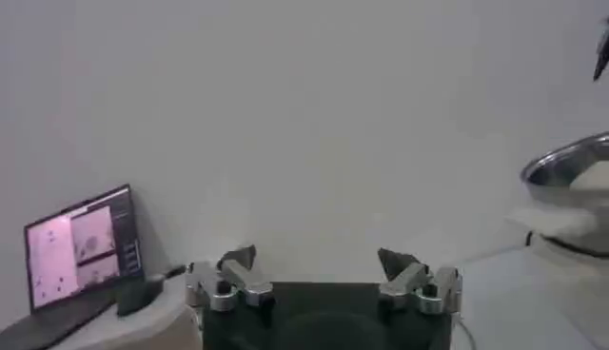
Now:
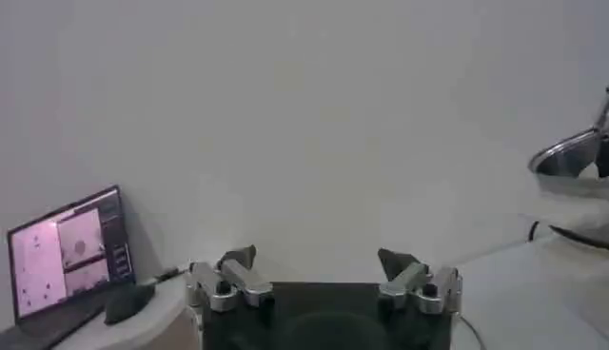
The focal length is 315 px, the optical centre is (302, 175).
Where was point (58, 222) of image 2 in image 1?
[71, 218]
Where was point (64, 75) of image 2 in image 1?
[79, 77]
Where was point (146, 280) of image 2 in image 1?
[154, 275]
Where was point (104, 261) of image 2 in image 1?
[114, 256]
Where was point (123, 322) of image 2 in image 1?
[133, 314]
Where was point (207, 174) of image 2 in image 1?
[215, 175]
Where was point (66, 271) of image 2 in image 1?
[78, 265]
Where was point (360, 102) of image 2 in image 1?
[363, 107]
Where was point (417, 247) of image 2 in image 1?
[416, 248]
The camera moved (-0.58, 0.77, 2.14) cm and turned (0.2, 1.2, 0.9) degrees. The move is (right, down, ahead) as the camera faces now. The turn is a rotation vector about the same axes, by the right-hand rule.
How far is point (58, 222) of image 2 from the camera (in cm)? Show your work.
Same point in image 1: (71, 218)
Lens distortion: small
Without the rotation = (71, 218) rotated by (-0.2, -1.2, -0.9) degrees = (61, 224)
Shift in x = 61 - 58 = 3 px, too small to triangulate
Depth by eye ≈ 79.9 cm
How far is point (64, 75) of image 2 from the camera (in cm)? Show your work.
Same point in image 1: (79, 77)
Lens distortion: small
Without the rotation = (79, 77) rotated by (-0.2, -1.2, -0.9) degrees = (68, 80)
Shift in y = 80 - 75 = 5 px, too small to triangulate
Depth by eye ≈ 78.2 cm
